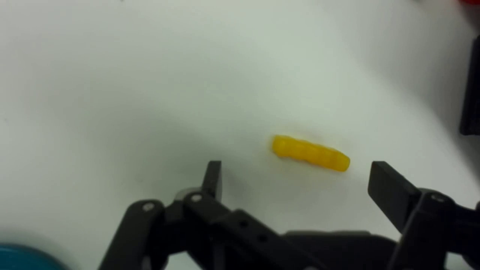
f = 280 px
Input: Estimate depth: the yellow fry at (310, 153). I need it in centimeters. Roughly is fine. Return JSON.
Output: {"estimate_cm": 18}
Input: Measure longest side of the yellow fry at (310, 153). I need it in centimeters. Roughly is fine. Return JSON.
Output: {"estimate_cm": 6}
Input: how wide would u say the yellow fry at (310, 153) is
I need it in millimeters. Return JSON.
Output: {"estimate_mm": 13}
